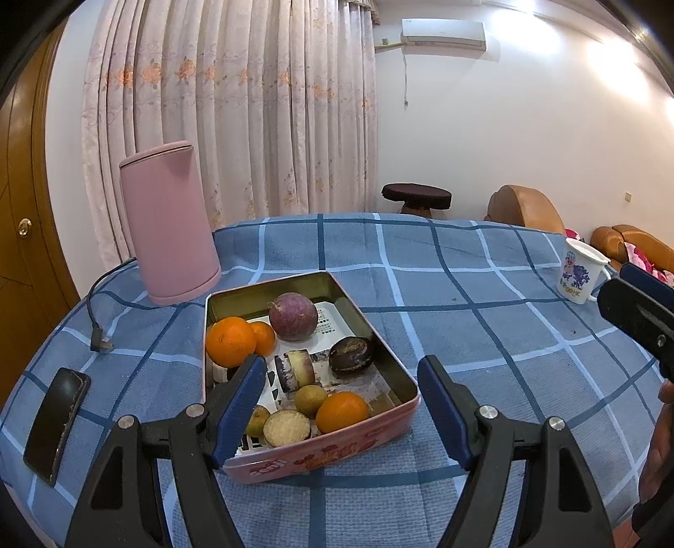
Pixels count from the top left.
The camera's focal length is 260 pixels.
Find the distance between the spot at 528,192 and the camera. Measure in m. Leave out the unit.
1.199
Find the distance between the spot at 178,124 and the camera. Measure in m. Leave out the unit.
0.722
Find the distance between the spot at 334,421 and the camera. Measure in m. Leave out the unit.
0.159
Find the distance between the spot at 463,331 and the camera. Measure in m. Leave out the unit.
0.286
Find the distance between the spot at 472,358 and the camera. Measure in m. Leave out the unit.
0.246
